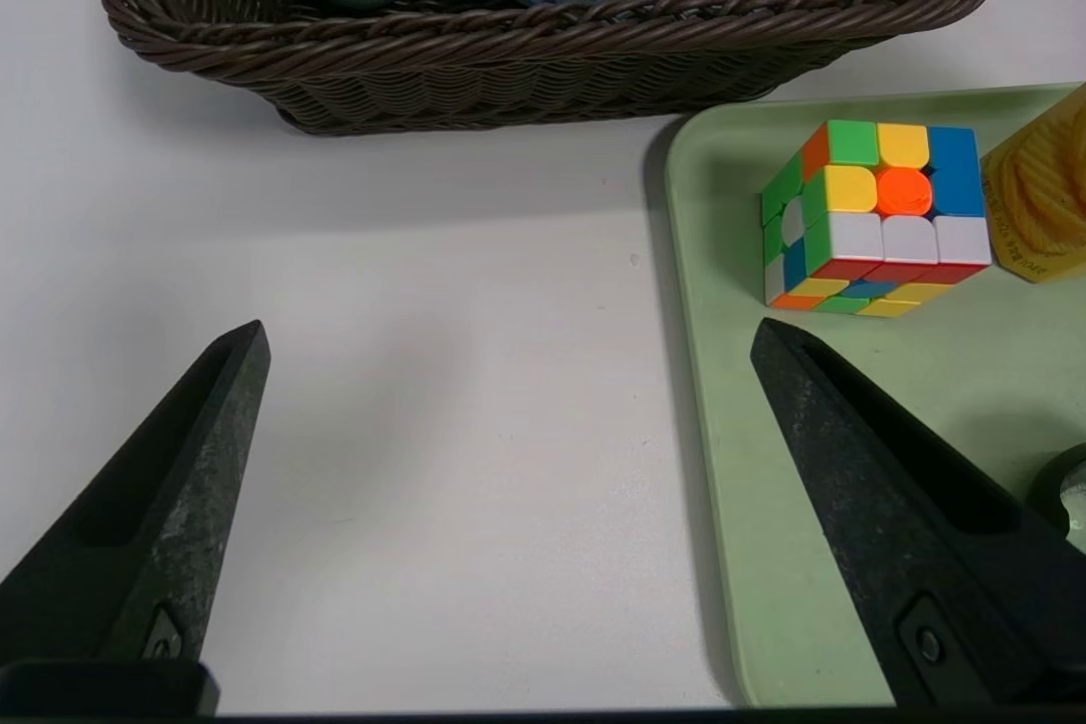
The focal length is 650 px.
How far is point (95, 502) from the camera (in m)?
0.078
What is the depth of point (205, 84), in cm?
32.1
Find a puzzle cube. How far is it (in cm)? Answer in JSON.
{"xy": [873, 222], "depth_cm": 22.9}
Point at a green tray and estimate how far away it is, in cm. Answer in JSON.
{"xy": [989, 360], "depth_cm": 27.2}
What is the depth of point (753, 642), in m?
0.247
